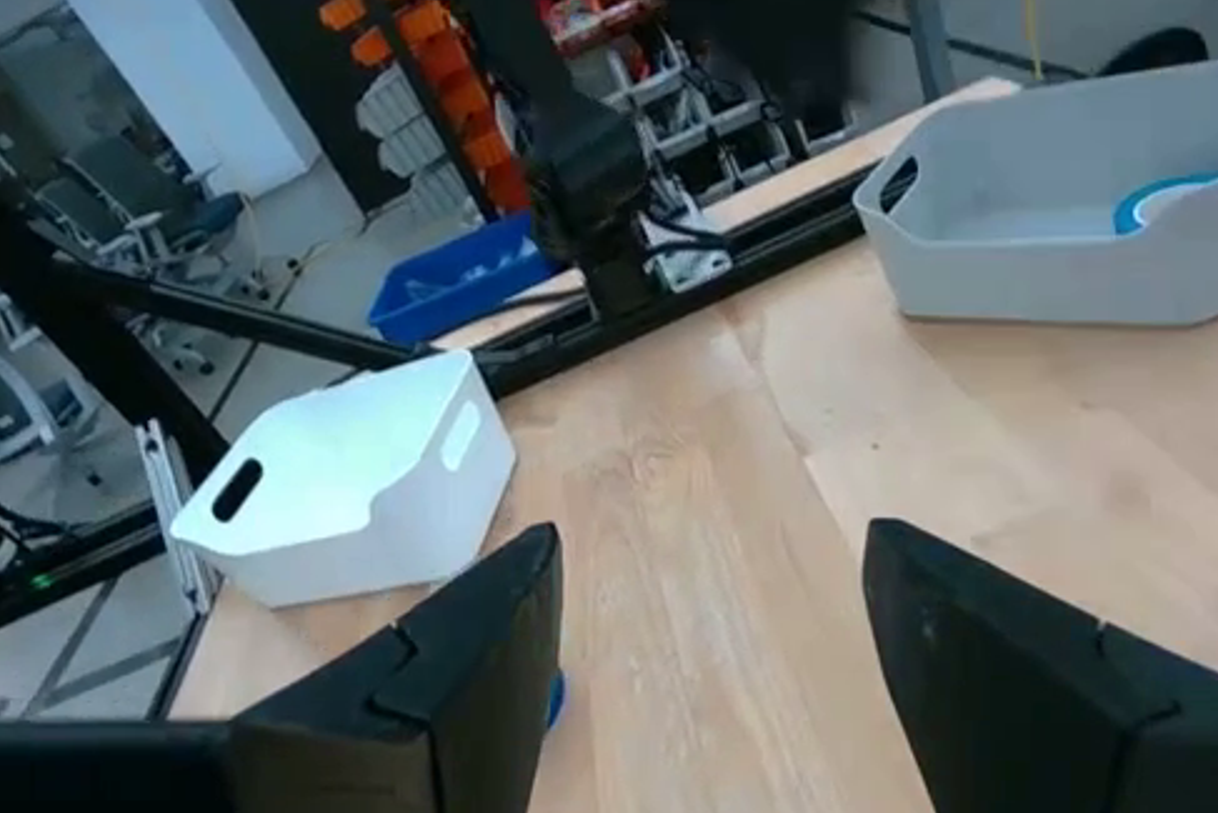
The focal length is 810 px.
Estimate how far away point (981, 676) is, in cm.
7.6
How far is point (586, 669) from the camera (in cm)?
39.2
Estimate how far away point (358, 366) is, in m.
0.612
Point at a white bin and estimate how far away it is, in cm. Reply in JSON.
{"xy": [343, 486], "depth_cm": 59.0}
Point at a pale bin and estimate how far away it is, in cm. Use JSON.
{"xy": [1081, 211], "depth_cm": 51.1}
